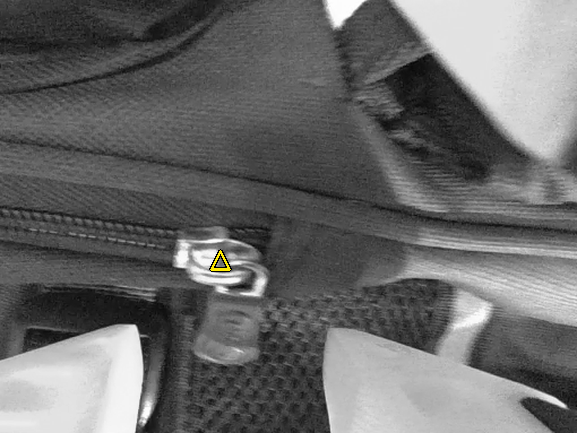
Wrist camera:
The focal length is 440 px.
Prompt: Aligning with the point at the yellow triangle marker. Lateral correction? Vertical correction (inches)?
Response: left by 0.1 in, then up by 0.7 in

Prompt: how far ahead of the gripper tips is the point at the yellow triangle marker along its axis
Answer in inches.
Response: 0.3 in

